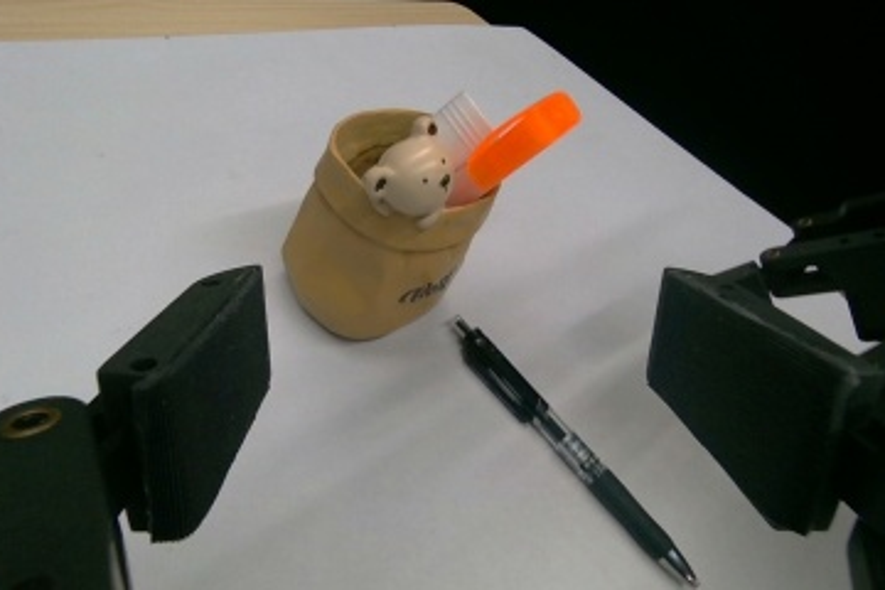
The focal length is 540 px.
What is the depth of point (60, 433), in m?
0.064
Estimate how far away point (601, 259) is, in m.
0.350
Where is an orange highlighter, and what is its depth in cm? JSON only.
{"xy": [549, 116], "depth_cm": 18.2}
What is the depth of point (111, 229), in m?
0.241
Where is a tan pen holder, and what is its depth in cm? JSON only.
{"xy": [372, 264], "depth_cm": 21.1}
